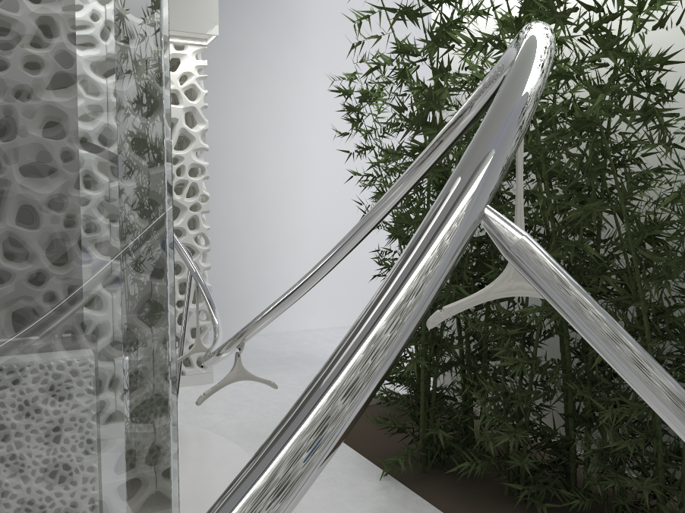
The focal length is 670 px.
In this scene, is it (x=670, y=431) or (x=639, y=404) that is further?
(x=670, y=431)

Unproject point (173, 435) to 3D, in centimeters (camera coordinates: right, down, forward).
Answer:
(-38, 40, 152)

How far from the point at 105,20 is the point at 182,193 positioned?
4.84 metres

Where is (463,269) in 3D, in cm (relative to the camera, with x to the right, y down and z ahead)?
(71, 7, 393)

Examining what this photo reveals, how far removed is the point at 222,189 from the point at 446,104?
485 centimetres

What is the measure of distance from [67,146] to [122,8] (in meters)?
0.32

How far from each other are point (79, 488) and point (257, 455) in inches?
39.3

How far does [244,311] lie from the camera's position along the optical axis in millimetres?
8793

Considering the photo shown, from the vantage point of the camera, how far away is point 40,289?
1390 millimetres

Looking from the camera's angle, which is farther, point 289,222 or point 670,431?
point 289,222

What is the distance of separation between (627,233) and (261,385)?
3968mm

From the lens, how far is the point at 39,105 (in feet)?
4.49

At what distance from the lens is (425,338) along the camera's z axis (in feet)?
13.7

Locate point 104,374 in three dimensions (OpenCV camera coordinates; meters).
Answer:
(-0.51, 0.25, 1.45)

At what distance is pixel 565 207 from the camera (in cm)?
342

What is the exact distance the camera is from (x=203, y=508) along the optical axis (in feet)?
10.8

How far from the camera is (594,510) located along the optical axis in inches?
144

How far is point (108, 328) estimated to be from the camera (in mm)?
1452

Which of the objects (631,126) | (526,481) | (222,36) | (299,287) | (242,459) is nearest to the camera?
(299,287)

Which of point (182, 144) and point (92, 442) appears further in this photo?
point (182, 144)

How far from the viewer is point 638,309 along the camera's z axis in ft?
10.9

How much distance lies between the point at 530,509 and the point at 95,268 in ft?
10.00

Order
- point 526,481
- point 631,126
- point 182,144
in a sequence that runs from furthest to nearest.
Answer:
point 182,144 → point 526,481 → point 631,126
